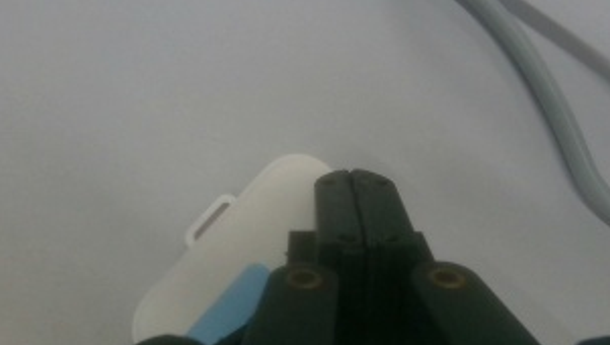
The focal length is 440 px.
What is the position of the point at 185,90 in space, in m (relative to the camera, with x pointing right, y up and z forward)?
(-0.042, 0.029, 0.154)

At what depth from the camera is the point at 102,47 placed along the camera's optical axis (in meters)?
0.157

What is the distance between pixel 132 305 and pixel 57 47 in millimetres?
94

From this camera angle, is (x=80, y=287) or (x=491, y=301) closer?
(x=491, y=301)

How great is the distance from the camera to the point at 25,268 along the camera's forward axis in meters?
0.146

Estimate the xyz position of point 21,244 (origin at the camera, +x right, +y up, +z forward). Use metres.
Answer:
(-0.095, -0.024, 0.147)

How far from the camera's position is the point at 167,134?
152 mm

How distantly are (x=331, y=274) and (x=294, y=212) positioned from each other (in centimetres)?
4.6

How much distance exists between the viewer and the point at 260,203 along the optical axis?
11.9 centimetres

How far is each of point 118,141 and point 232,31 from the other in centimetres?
5.5

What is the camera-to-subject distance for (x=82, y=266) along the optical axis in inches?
5.74

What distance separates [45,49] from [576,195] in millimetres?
191

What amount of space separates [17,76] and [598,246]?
0.682ft

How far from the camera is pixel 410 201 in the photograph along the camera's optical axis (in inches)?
5.79

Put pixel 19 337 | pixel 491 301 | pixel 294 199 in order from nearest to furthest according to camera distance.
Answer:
pixel 491 301, pixel 294 199, pixel 19 337

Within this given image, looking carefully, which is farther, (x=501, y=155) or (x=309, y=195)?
(x=501, y=155)

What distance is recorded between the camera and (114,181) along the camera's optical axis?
0.492 feet

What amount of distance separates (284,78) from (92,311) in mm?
101

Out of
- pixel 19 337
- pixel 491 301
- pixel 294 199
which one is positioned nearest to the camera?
pixel 491 301

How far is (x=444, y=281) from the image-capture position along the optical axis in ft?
0.233

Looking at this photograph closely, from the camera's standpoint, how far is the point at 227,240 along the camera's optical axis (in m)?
0.118

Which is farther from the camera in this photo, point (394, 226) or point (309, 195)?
point (309, 195)

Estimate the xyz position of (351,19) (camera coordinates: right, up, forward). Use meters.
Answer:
(0.017, 0.055, 0.157)
